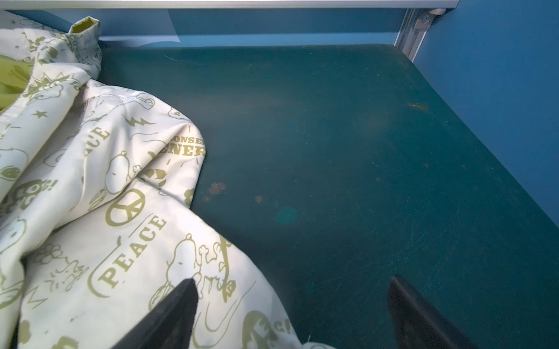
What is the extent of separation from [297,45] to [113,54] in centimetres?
29.5

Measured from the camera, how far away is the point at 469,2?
0.276m

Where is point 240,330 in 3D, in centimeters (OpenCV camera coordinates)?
(-2.2, 8.2, 12.7)

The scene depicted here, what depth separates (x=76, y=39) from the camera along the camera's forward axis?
0.277m

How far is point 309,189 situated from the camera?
199 millimetres

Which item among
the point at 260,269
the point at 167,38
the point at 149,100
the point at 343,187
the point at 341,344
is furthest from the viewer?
the point at 167,38

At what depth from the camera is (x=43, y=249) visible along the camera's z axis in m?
0.149

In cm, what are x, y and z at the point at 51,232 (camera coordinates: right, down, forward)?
(-15.6, 3.7, 15.6)

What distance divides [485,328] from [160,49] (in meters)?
0.486

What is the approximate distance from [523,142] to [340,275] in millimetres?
263

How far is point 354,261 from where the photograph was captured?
6.40 inches

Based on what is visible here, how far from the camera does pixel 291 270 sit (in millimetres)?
160

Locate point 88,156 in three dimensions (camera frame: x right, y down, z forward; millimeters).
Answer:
(-149, -13, 174)

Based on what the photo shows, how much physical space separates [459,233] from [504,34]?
0.237 metres

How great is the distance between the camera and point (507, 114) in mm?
243

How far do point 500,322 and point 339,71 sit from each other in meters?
0.303

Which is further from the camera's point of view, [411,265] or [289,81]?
[289,81]

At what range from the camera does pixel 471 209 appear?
0.187 m

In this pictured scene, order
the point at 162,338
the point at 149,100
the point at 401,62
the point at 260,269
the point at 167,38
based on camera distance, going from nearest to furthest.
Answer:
the point at 162,338, the point at 260,269, the point at 149,100, the point at 401,62, the point at 167,38

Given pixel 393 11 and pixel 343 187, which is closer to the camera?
pixel 343 187

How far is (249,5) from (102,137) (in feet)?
0.807

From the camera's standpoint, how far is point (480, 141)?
233 millimetres

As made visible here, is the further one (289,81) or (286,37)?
(286,37)
